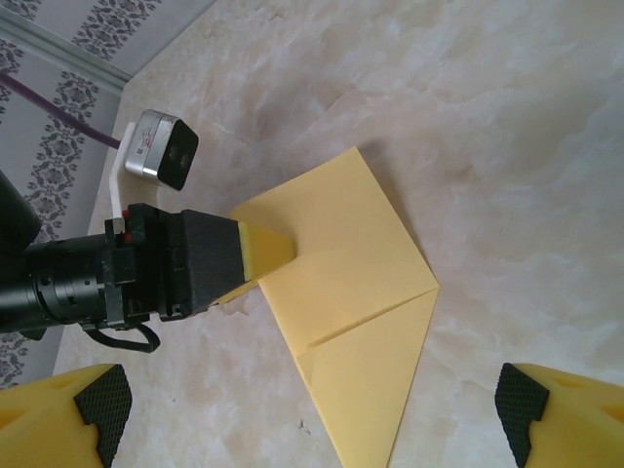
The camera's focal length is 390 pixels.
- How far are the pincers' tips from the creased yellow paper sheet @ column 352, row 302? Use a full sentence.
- The fingertips are 14.1cm from the creased yellow paper sheet @ column 352, row 302.
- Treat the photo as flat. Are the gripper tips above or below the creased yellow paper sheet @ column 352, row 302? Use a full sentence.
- In the photo, the gripper tips are below the creased yellow paper sheet @ column 352, row 302.
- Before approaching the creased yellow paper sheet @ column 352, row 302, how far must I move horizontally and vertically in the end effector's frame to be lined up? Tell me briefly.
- Go 2.4cm to the right and 6.3cm down.
